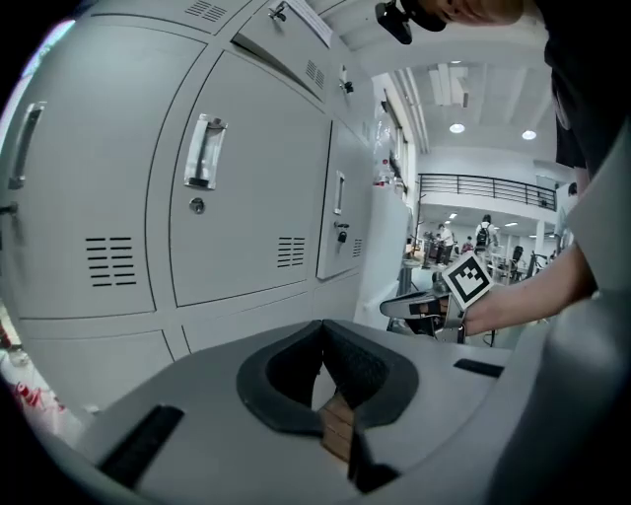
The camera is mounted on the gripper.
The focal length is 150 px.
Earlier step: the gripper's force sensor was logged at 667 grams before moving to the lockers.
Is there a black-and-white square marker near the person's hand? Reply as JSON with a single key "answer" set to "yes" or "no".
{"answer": "yes"}

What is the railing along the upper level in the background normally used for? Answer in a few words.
Stopping people from falling

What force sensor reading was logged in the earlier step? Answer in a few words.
667 grams

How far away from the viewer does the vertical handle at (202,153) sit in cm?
approximately 14.8 cm

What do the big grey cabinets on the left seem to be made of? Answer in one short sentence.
They seem to be made of painted metal.

